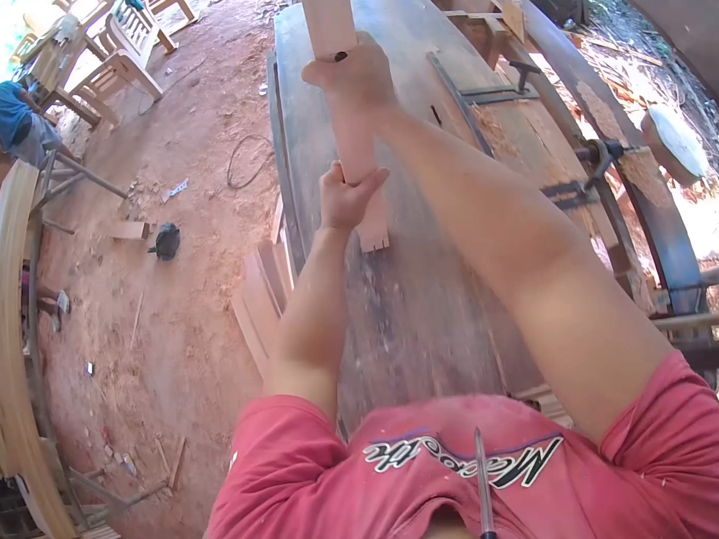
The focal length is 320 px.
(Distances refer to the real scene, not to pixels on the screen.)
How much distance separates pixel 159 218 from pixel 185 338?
2.479 ft

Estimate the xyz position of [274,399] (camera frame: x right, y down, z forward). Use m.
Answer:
(-0.091, 0.136, 0.306)

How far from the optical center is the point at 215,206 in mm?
1625

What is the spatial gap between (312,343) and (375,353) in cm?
22.1

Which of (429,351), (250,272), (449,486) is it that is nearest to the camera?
(449,486)

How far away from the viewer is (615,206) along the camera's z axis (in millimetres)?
716

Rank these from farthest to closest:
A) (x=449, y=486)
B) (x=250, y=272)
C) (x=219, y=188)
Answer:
1. (x=219, y=188)
2. (x=250, y=272)
3. (x=449, y=486)

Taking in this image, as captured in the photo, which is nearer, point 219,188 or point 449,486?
point 449,486

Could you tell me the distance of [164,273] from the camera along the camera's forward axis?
158.0 centimetres

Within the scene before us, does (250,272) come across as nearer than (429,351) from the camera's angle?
No

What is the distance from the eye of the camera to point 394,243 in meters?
0.628

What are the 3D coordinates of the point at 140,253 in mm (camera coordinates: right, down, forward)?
(-1346, -98, 1601)

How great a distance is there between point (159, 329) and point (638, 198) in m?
2.248

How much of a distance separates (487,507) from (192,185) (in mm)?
1973

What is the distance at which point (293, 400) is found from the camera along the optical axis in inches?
11.87

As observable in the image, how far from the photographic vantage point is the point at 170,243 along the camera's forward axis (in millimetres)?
1583

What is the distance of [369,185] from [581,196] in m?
0.514

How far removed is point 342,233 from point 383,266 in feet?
0.556

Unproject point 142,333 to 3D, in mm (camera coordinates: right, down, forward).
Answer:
(-1265, 363, 1501)

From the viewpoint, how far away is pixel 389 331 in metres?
0.583

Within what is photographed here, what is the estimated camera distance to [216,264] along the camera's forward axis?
1545 mm

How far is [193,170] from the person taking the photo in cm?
169.0
